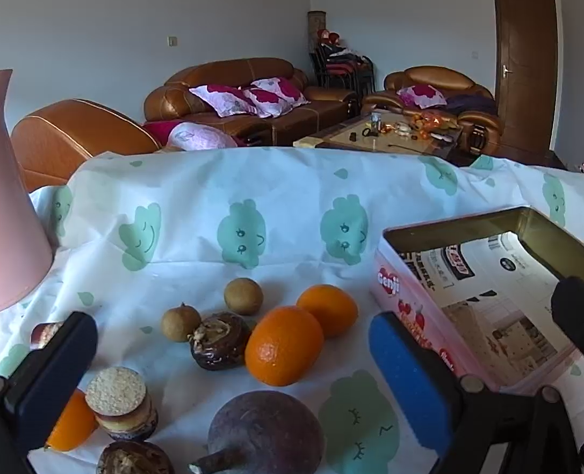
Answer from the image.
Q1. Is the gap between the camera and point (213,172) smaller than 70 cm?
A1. yes

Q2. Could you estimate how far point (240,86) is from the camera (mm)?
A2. 2689

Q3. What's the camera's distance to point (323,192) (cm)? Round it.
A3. 30

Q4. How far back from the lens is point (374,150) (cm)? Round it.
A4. 160

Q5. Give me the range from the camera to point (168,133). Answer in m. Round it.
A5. 1.28

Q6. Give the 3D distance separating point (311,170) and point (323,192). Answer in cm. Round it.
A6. 3

